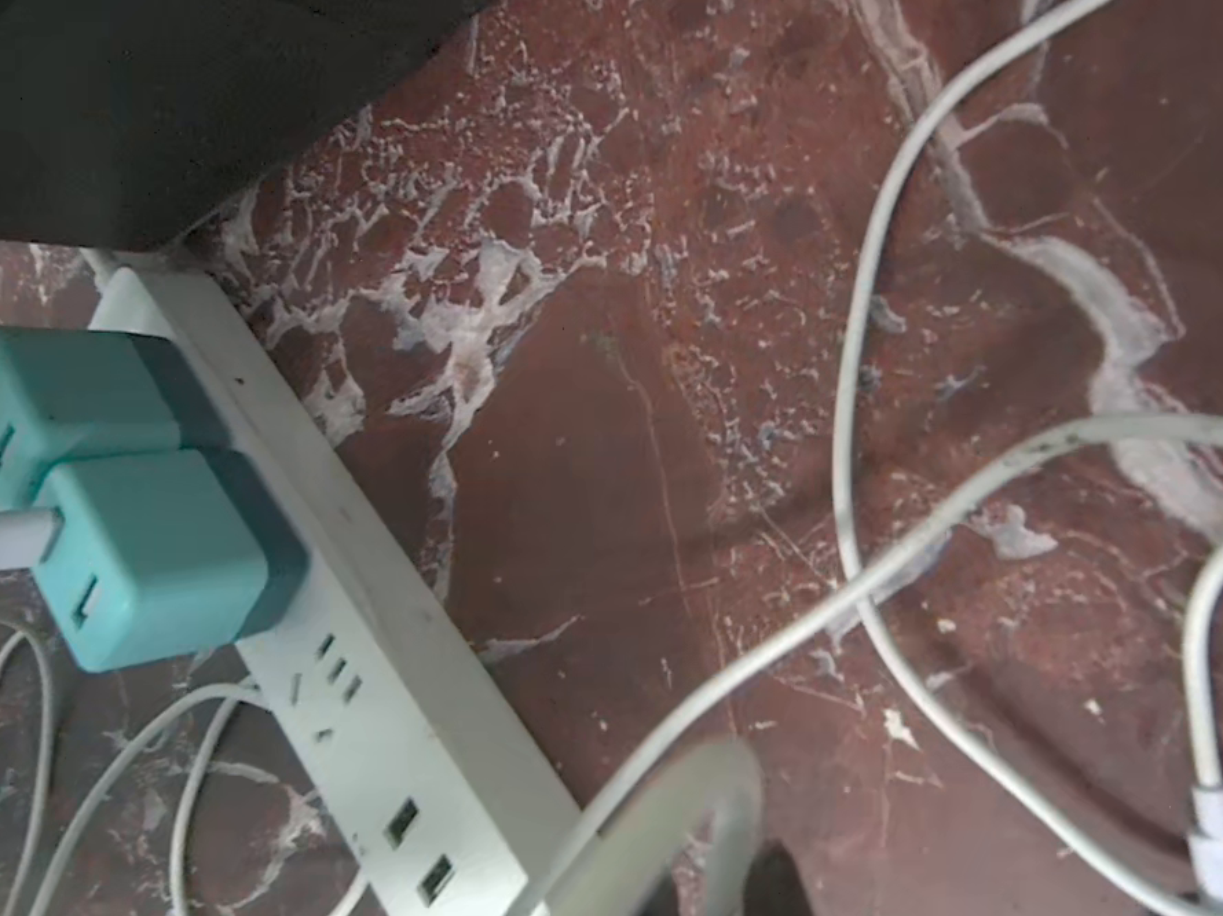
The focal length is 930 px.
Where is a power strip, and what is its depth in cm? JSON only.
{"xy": [446, 801], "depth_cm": 20.6}
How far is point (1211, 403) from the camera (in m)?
0.158
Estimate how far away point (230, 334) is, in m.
0.274
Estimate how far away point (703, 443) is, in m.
0.205
